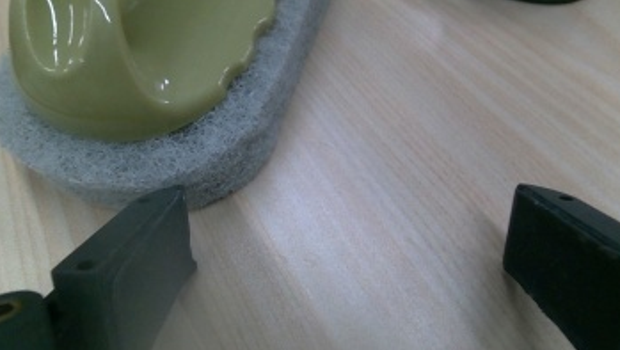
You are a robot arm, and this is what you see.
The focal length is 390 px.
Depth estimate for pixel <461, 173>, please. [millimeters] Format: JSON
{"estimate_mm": 114}

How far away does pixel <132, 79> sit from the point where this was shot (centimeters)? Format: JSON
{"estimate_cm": 8.4}

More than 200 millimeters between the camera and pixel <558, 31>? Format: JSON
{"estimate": false}

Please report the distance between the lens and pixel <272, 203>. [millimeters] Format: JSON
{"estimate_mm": 110}

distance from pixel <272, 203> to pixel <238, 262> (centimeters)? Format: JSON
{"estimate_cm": 1.9}

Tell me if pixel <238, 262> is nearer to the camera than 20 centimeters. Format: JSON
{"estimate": true}

